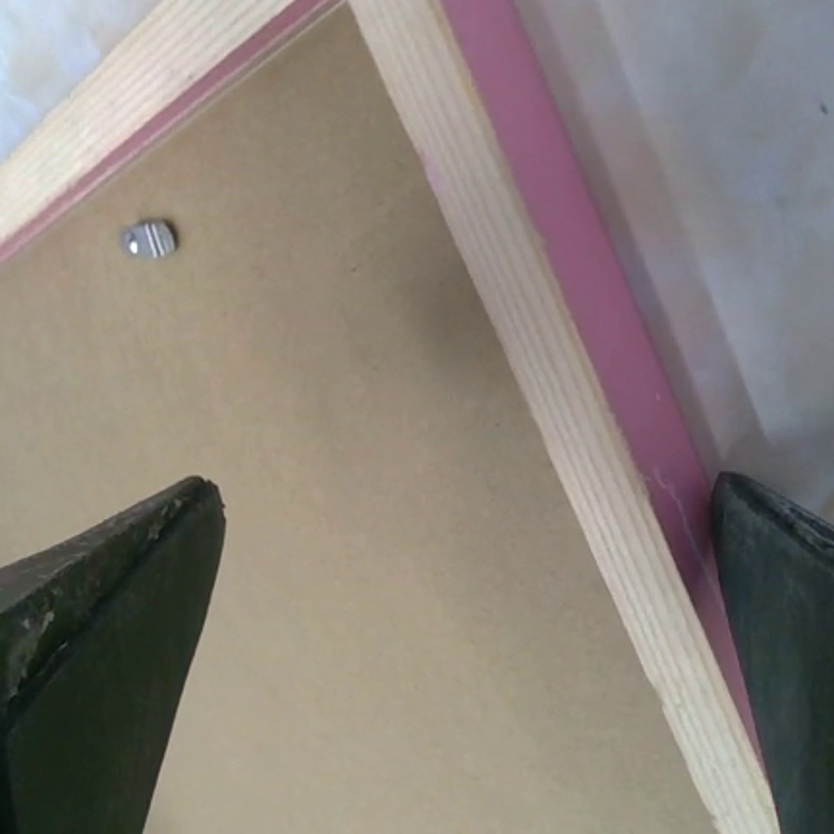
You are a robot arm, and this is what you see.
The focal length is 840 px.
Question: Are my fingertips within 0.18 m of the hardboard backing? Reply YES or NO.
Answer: YES

